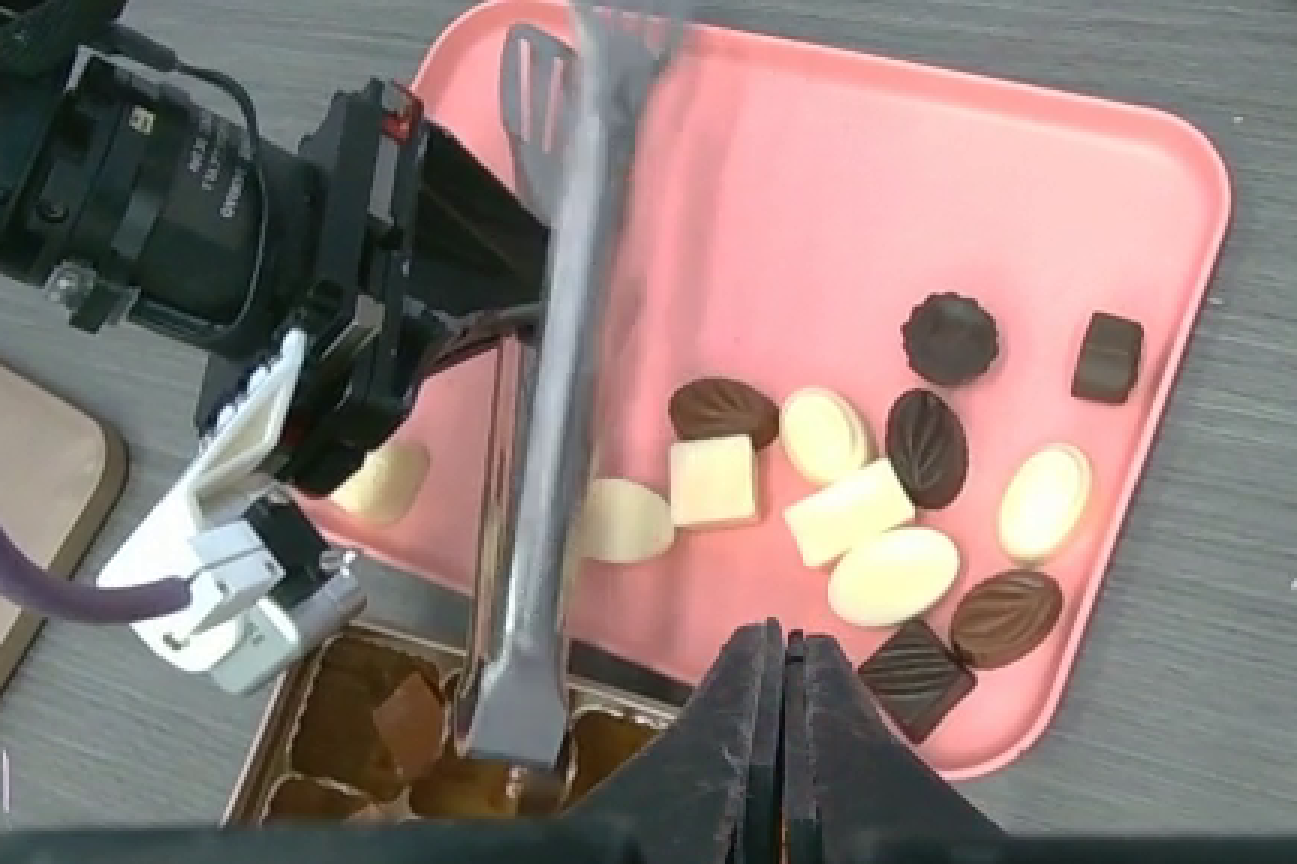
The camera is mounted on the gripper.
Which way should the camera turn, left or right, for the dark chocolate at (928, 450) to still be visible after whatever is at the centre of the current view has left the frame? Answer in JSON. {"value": "right"}
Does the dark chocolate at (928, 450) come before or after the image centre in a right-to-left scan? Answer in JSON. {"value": "before"}
